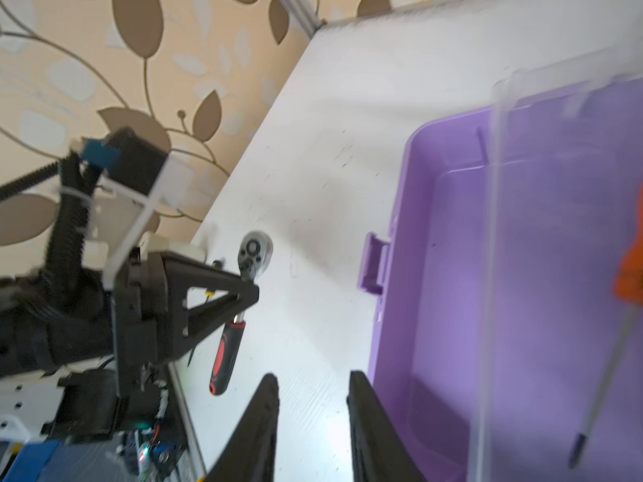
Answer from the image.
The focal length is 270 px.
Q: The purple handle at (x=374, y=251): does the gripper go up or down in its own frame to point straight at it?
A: down
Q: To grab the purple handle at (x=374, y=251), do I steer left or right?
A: right
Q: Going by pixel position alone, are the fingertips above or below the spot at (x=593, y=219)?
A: below
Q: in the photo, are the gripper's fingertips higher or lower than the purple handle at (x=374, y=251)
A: lower
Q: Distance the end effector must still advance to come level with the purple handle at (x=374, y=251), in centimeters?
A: 14.1
